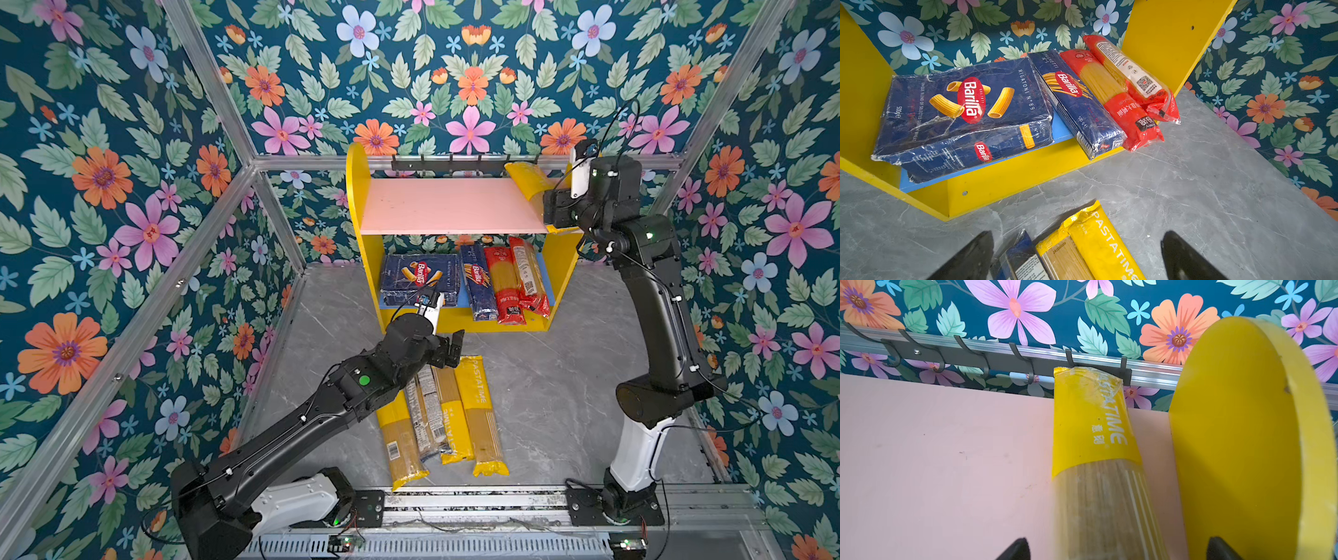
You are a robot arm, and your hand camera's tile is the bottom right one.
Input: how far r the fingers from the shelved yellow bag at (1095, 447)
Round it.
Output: 3 inches
